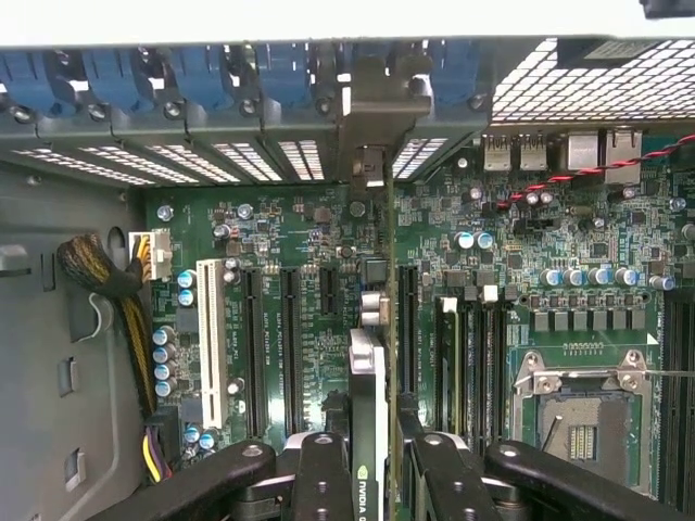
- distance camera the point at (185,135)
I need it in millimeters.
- 119 mm
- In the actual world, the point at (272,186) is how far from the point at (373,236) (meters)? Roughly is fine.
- 0.06 m
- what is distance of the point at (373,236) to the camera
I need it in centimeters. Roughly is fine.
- 23 cm
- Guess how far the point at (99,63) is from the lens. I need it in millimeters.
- 99 mm
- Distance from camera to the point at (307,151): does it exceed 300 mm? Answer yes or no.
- No
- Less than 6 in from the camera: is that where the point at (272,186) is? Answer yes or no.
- No
